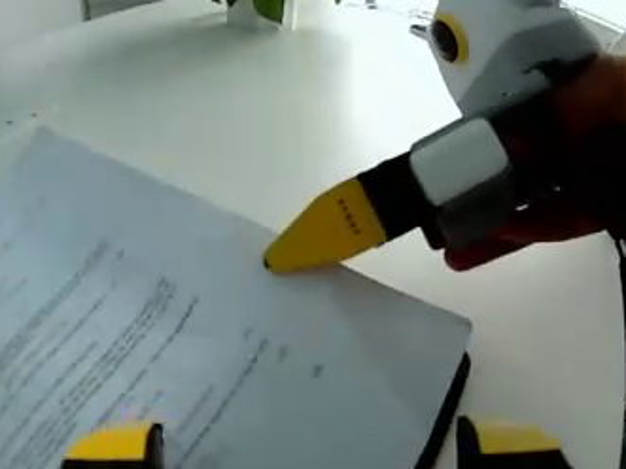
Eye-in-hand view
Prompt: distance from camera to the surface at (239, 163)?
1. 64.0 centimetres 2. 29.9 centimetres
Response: 2

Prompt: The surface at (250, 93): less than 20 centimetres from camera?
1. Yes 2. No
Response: 2

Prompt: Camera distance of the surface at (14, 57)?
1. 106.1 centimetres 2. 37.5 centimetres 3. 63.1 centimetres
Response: 3

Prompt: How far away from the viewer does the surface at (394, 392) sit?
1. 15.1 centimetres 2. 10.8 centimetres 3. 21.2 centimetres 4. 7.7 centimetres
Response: 1

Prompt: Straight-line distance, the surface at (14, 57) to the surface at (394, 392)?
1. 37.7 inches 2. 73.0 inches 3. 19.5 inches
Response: 1

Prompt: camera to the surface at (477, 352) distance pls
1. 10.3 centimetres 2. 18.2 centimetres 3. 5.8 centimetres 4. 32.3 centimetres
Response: 2

